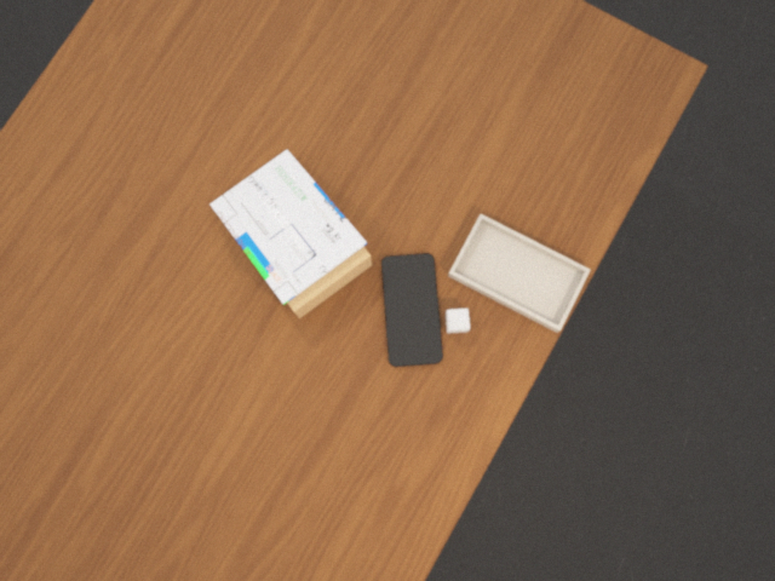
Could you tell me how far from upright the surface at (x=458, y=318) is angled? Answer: 90 deg
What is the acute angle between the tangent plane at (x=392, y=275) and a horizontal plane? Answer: 0 deg
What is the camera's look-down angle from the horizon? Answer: 80 deg
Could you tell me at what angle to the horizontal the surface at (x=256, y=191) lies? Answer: 19 deg
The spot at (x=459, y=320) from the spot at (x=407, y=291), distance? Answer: 85 millimeters
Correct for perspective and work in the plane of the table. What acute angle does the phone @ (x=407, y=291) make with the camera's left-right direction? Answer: 86 deg
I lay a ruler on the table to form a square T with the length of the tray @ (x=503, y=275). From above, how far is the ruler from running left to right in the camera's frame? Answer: 61 deg
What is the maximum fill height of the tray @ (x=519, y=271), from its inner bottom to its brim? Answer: 16 millimeters
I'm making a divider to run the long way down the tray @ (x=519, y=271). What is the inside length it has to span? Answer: 160 millimeters
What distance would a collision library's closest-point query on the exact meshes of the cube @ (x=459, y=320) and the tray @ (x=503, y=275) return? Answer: 33 millimeters
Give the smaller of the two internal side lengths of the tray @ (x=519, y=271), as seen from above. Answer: 86 millimeters
